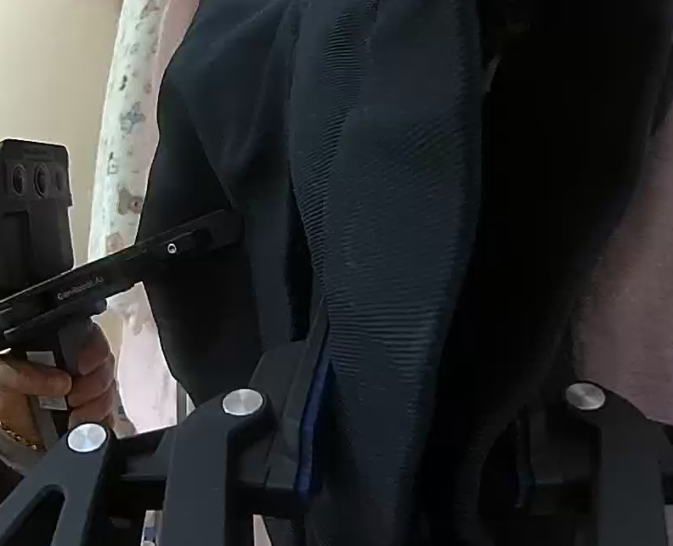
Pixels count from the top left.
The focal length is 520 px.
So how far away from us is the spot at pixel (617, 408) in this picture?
7.5 cm
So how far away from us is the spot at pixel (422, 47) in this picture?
7.0 cm
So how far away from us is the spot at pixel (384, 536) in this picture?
8.1 cm
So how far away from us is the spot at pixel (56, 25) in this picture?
94.9 cm
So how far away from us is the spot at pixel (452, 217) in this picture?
6.8 cm
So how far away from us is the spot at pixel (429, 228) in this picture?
7.1 cm
